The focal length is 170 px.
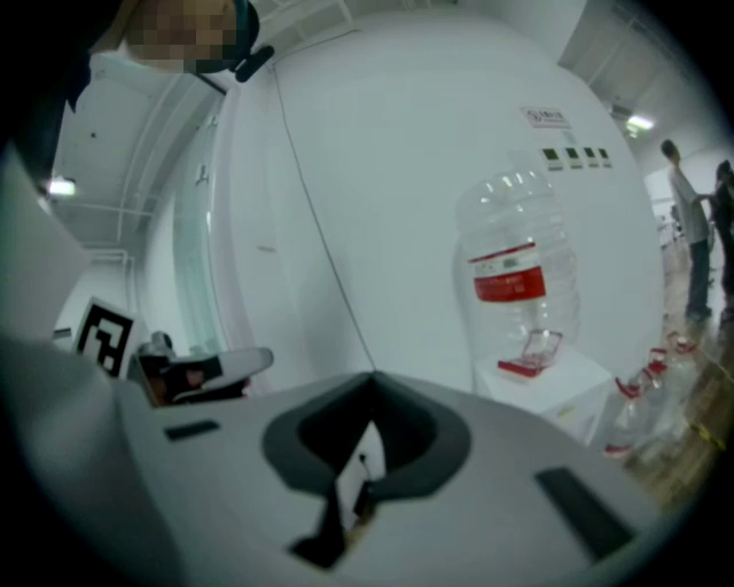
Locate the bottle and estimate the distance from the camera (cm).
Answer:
(522, 288), 26.6 cm

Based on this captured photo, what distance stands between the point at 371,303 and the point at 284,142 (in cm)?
89.6

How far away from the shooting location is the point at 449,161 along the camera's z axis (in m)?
0.48

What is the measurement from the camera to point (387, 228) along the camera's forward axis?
21.94 inches

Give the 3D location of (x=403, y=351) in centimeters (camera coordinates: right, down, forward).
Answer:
(11.5, 21.5, 57.5)

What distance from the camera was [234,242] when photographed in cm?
49.1

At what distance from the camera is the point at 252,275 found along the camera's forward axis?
542 millimetres

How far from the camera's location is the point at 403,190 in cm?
53.1

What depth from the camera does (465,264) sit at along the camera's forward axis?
1.644 ft

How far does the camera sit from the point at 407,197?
1.735 ft

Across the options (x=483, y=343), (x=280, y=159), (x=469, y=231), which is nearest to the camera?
(x=469, y=231)

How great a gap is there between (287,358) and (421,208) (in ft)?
2.32

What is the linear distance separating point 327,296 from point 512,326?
599 mm

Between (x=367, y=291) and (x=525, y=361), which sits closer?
(x=525, y=361)

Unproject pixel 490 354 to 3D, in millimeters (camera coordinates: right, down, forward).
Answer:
(392, 214, 479)

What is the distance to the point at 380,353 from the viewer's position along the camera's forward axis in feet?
1.96

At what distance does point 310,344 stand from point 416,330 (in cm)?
43.0

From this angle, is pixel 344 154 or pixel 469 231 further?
pixel 344 154
